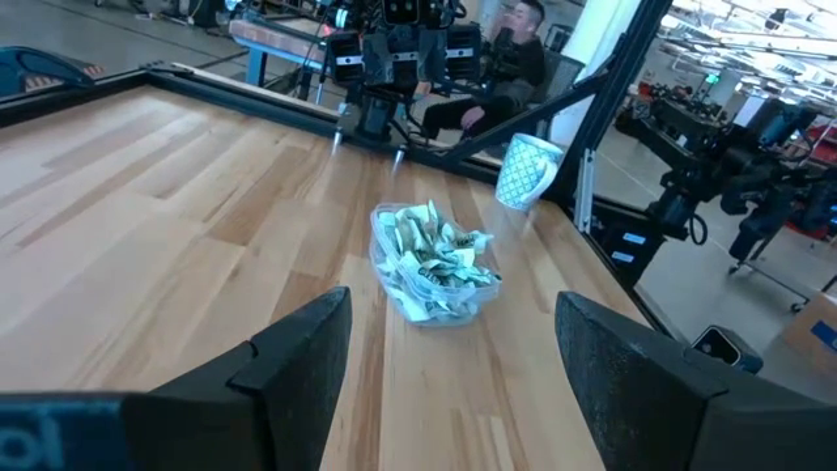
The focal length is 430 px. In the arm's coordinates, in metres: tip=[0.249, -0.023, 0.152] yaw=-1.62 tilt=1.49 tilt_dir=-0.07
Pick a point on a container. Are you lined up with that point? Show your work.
Container: pixel (411, 288)
Going straight down, the gripper lands: below the picture
Gap right in the picture ≈ 0.016 m
Gap up in the picture ≈ 0.212 m
Picture right, in the arm's axes = (cos(yaw), sin(yaw)) = (cos(-1.62), sin(-1.62)) = (-0.049, -0.999)
Picture up, in the arm's axes = (-sin(yaw), cos(yaw)) = (0.999, -0.049)
Move = gap right × picture right + gap up × picture up = 0.016 × (-0.049, -0.999) + 0.212 × (0.999, -0.049) = (0.211, -0.026) m
Target = tip + move = (0.249, -0.023) + (0.211, -0.026) = (0.460, -0.049) m
Length of the move = √(0.211² + (-0.026)²) = 0.213 m
Lined up (within 0.02 m)? 0.213 ≥ 0.02, so no
